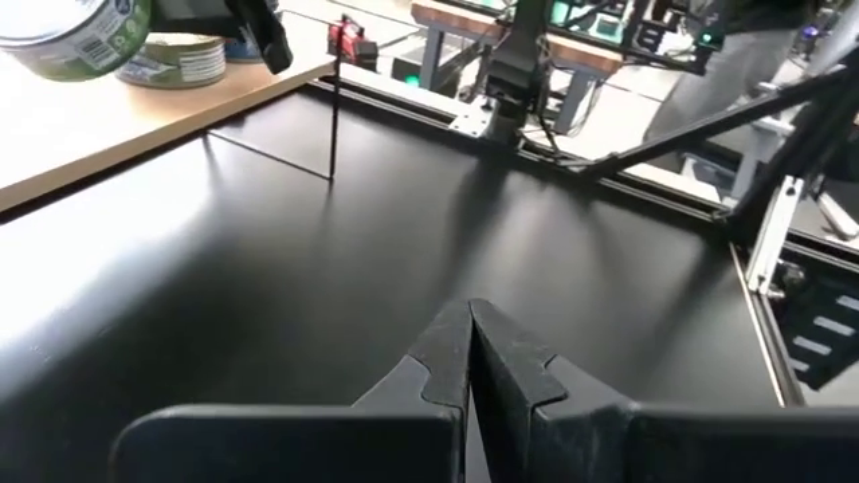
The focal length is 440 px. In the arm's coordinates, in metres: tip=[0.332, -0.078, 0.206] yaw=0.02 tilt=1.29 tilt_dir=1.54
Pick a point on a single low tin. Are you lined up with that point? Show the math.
Single low tin: pixel (171, 59)
Spot straight below the gripper: below the image
Gap right in the image ≈ -0.201 m
Gap up in the image ≈ 0.261 m
Image right, in the arm's axes = (cos(yaw), sin(yaw)) = (cos(0.02), sin(0.02)) = (1.000, 0.020)
Image up, in the arm's axes = (-sin(yaw), cos(yaw)) = (-0.020, 1.000)
Move = gap right × image right + gap up × image up = -0.201 × (1.000, 0.020) + 0.261 × (-0.020, 1.000) = (-0.206, 0.257) m
Goal = tip + move = (0.332, -0.078) + (-0.206, 0.257) = (0.126, 0.179) m
Distance to move = √((-0.206)² + 0.257²) = 0.329 m
Lined up (within 0.02 m)? 0.329 ≥ 0.02, so no
